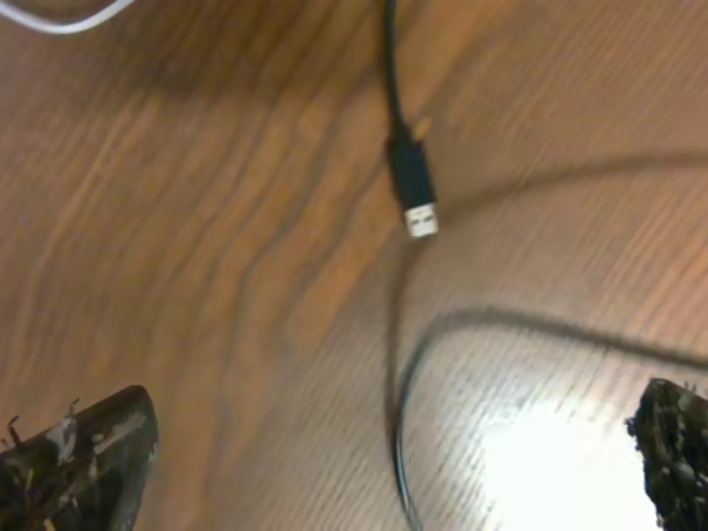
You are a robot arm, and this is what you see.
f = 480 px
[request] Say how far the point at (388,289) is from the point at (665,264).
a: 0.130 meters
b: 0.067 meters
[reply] a: 0.130 meters
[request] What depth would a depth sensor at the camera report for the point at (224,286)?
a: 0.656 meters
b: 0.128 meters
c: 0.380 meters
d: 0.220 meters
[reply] d: 0.220 meters
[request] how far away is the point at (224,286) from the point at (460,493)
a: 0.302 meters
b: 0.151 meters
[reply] b: 0.151 meters
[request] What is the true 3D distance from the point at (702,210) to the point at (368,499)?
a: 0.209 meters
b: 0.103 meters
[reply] a: 0.209 meters
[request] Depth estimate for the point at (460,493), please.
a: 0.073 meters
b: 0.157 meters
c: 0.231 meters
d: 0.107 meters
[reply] c: 0.231 meters
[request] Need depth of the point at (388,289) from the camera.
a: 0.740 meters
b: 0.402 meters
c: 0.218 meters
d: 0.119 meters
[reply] c: 0.218 meters
